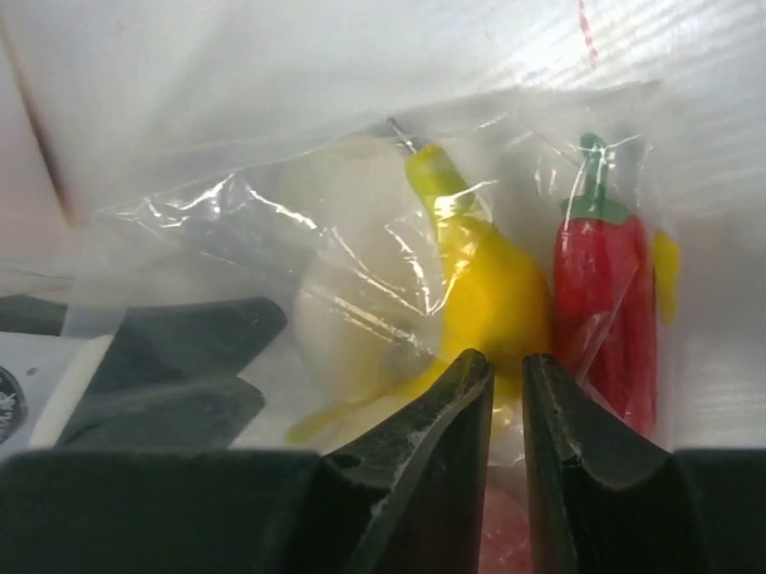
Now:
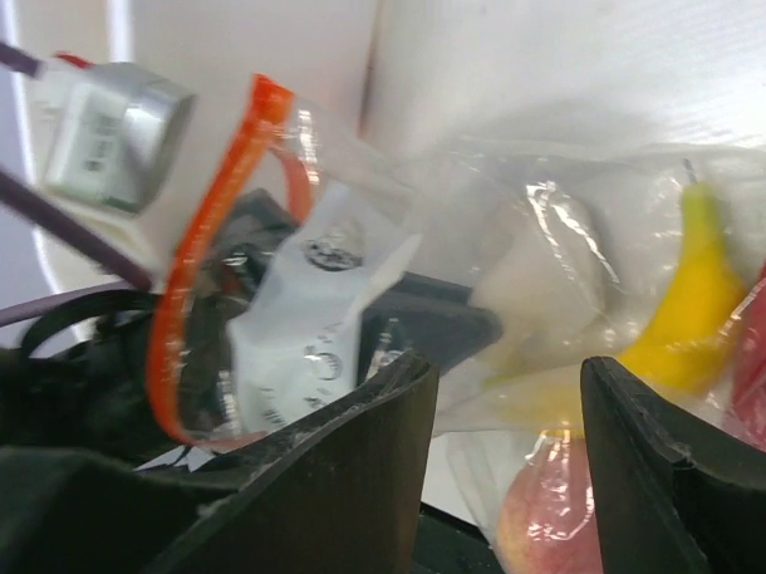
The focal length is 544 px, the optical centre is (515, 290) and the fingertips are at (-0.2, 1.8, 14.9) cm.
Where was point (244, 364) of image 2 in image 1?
out of view
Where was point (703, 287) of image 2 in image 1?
[480, 286]
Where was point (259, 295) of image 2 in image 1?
out of view
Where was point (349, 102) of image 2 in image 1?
[31, 181]
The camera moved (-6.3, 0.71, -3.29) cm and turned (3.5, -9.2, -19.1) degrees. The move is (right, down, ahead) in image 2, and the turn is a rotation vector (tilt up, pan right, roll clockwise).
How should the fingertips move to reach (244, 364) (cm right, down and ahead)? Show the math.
Match in image 1: out of view, so can't triangulate
Depth by eye ≈ 18.2 cm
Right of the camera = (x - centre x) × depth / focal length = (244 - 515) × 18.2 / 544 = -9.1 cm
Down from the camera = (y - centre y) × depth / focal length = (364 - 290) × 18.2 / 544 = 2.5 cm
Offset = (right, down, depth) - fingertips = (-9.1, 2.5, 18.2) - (-0.2, 1.8, 14.9) = (-8.9, 0.7, 3.3) cm
Between the fingers? no
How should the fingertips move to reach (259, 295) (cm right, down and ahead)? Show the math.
Match in image 1: out of view, so can't triangulate
Depth by eye ≈ 18.1 cm
Right of the camera = (x - centre x) × depth / focal length = (259 - 515) × 18.1 / 544 = -8.5 cm
Down from the camera = (y - centre y) × depth / focal length = (295 - 290) × 18.1 / 544 = 0.2 cm
Offset = (right, down, depth) - fingertips = (-8.5, 0.2, 18.1) - (-0.2, 1.8, 14.9) = (-8.3, -1.6, 3.2) cm
Between the fingers? no
